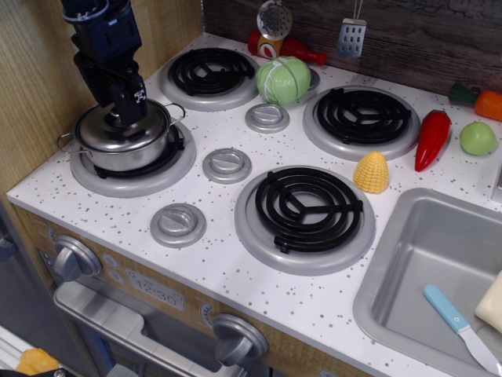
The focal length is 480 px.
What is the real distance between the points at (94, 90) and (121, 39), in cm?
7.4
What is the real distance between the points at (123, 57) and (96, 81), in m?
0.060
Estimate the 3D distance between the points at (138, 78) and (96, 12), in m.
0.064
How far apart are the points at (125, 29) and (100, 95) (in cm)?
8.7
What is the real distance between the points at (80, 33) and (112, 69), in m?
0.041
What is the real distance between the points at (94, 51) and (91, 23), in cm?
2.5
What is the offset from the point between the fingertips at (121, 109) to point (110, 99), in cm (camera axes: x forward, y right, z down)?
1.3, -1.5, -1.3
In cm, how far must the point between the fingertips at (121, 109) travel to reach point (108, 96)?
2.4
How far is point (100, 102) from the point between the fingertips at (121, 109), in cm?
2.5
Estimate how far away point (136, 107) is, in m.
0.453
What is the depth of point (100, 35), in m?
0.406
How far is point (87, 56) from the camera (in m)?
0.430
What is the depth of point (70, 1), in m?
0.383
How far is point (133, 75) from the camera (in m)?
0.405
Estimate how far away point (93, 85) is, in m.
0.469
